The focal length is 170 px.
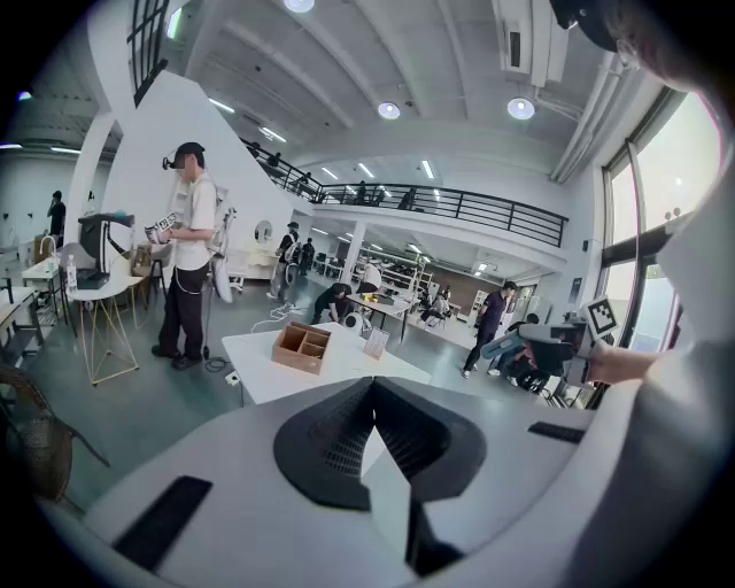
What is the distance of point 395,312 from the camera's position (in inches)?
83.43

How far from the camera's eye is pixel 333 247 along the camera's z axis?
733.4cm

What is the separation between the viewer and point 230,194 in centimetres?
264.6

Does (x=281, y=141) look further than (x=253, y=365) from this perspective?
Yes

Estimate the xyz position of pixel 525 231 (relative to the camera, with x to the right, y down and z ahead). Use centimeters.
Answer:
(361.7, -140.5, 309.9)

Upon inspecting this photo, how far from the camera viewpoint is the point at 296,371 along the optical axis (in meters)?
0.593

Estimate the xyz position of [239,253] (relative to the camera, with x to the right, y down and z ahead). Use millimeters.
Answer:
(-2440, -730, 2793)

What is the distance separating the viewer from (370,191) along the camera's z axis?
18.231 ft

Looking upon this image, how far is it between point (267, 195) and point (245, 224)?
2.834ft

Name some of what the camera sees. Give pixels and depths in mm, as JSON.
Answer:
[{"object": "box", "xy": [302, 345], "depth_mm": 638}]

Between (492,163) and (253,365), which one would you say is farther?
(492,163)

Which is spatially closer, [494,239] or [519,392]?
[519,392]

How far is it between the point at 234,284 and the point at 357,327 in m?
2.628

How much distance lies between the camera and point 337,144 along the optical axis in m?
5.539

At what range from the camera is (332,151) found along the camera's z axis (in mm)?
5882

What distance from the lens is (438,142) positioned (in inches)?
151.51

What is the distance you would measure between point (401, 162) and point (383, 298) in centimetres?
635.7

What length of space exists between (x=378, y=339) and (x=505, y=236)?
3.982 m
